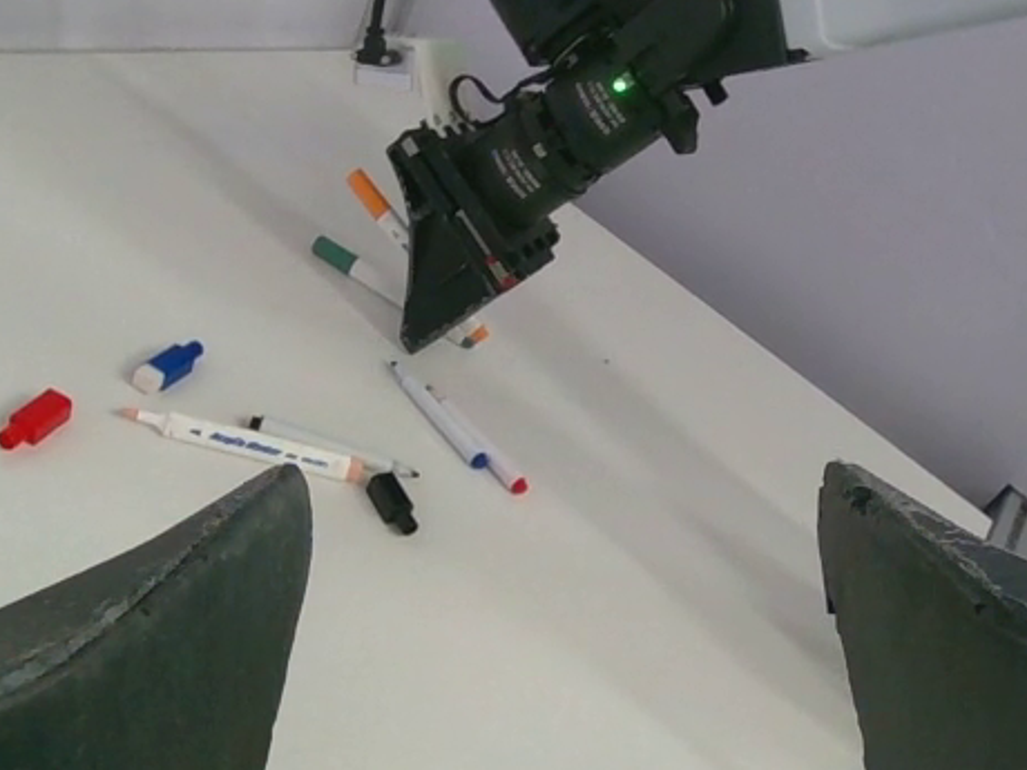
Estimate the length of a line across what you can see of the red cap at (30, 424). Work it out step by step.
Physical size: about 3.2 cm
Endpoints: (2, 446), (66, 398)
Size in the image = sqrt((66 - 2)^2 + (446 - 398)^2) = 80 px
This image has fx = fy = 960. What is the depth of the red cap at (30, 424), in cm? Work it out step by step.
Distance from the camera = focal length * physical size / size in the image = 960 * 3.2 / 80 = 38.4 cm
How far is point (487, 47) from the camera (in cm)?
91.1
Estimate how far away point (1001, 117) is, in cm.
70.1
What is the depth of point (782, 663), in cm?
50.3
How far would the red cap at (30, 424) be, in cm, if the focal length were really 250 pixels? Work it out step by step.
Distance from the camera = focal length * physical size / size in the image = 250 * 3.2 / 80 = 10.0 cm
